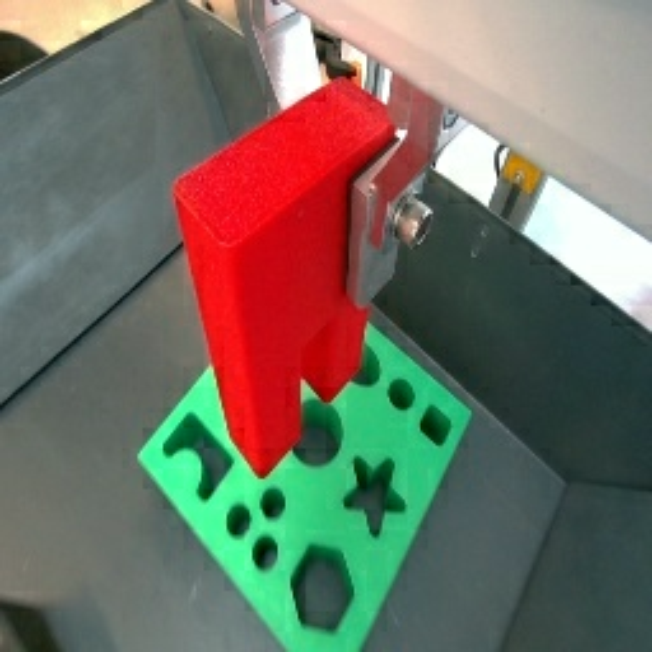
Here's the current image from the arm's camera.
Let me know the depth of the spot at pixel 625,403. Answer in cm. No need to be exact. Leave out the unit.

35

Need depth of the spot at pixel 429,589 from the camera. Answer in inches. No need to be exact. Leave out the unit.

15

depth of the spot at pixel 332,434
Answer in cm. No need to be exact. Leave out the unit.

42

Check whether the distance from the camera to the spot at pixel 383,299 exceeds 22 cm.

yes

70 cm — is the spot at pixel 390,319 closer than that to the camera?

yes

